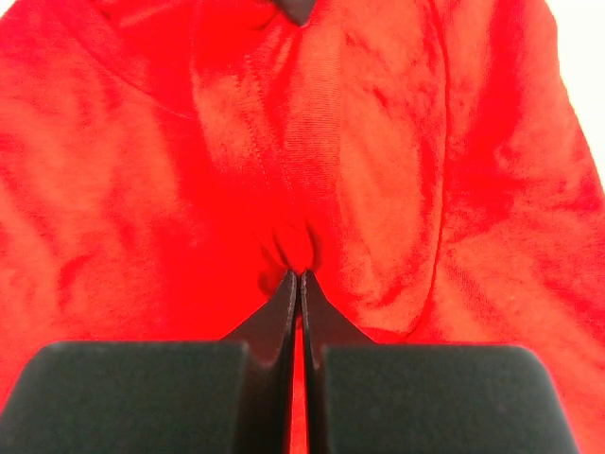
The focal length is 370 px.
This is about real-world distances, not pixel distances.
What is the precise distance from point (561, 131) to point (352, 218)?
0.104 m

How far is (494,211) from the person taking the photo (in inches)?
6.93

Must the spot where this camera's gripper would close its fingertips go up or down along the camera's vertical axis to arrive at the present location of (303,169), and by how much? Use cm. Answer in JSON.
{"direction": "up", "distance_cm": 4.3}

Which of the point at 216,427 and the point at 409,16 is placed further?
the point at 409,16

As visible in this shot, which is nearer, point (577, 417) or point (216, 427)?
point (216, 427)

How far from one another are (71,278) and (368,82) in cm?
17.9

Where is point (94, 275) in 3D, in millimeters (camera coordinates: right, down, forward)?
(-108, 23, 191)

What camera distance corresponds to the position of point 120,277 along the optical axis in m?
0.190

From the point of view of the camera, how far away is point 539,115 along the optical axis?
168mm

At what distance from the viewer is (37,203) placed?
192 mm

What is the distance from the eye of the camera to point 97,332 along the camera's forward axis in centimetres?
19.0

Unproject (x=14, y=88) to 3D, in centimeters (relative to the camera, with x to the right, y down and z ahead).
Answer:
(-14.8, -7.3, 18.9)

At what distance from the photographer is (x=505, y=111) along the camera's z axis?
171mm

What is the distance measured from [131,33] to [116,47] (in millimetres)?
10

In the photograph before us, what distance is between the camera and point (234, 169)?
0.148 meters

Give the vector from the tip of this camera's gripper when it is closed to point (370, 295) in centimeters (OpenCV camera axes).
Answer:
(3.2, 1.0, 2.2)

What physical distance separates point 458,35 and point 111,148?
0.179 metres

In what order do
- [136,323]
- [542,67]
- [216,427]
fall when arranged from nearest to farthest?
[216,427] < [542,67] < [136,323]

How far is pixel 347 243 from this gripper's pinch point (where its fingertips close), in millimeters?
31

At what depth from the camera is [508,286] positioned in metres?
0.174

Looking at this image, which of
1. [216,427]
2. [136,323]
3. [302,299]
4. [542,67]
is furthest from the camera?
[136,323]

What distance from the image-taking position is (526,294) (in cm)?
17.4

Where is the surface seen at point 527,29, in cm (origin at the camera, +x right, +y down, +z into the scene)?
(10.2, -9.1, 16.6)

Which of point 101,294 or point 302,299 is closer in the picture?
point 302,299

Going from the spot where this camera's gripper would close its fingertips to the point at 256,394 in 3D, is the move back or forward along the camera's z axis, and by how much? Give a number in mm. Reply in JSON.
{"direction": "back", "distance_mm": 105}
